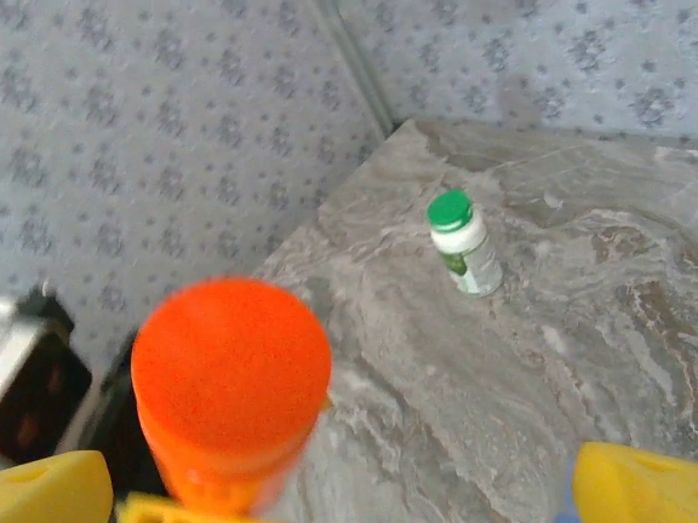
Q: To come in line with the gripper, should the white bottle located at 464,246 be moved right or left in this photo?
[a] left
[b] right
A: a
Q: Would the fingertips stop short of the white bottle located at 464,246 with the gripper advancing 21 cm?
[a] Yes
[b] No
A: a
